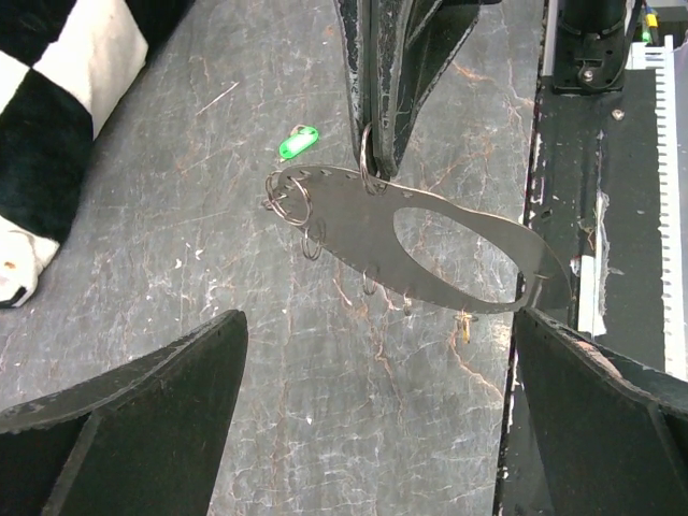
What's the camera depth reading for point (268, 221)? Looking through the camera, point (268, 221) is about 50.4 cm away.
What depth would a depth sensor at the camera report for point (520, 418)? Along the camera's viewing axis, point (520, 418) is 35.6 cm out.
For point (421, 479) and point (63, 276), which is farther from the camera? Comparing point (63, 276) and point (421, 479), the more distant object is point (63, 276).
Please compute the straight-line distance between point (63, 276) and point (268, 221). Point (268, 221) lies at a distance from point (63, 276) of about 24.8 cm.
